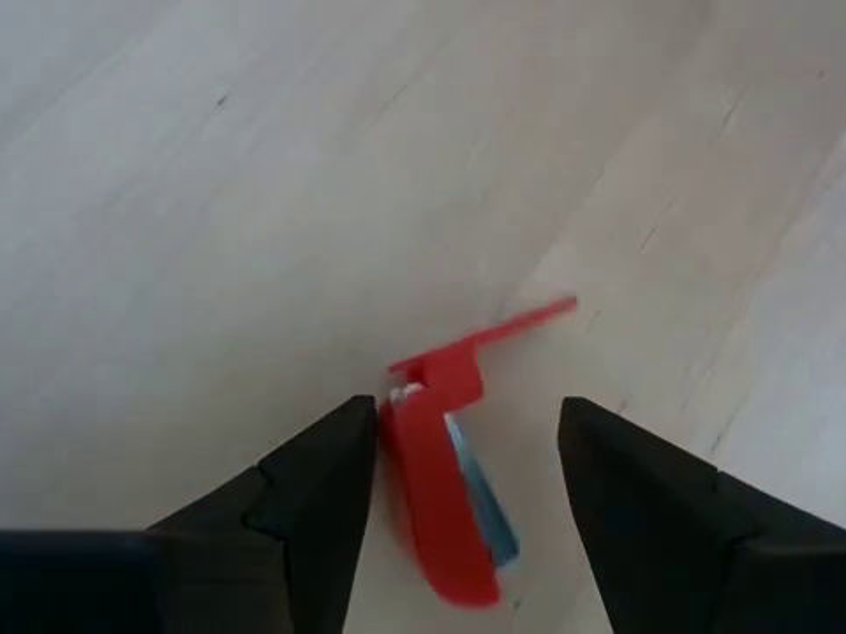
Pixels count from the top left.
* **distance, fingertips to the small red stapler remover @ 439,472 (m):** 0.012
